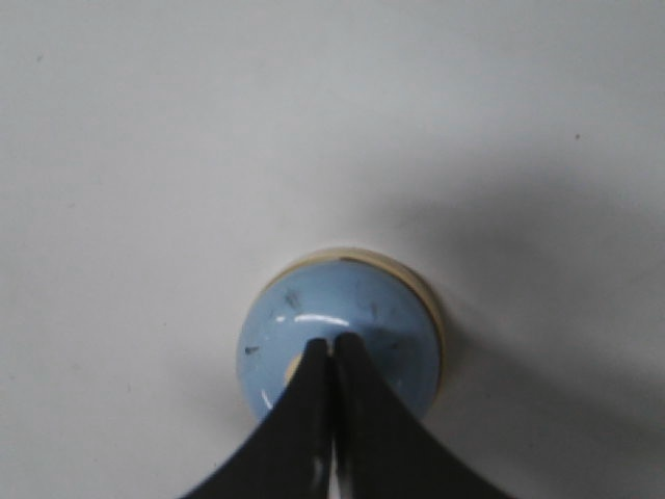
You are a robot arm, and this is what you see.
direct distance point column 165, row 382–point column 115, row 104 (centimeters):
9.9
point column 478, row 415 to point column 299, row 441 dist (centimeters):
10.9
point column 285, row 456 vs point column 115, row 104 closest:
point column 285, row 456
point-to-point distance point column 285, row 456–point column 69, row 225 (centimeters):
14.8
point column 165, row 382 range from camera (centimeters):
18.3
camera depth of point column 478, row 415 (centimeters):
16.5
